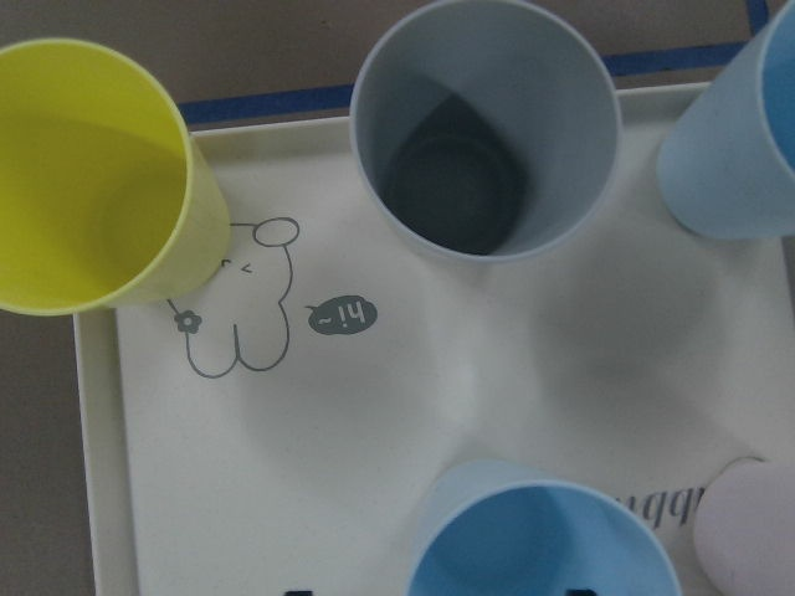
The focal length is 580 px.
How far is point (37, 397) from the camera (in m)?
0.234
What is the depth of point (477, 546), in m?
0.235
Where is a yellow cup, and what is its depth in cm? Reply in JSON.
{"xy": [114, 216], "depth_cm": 23.4}
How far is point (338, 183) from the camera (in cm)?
24.4
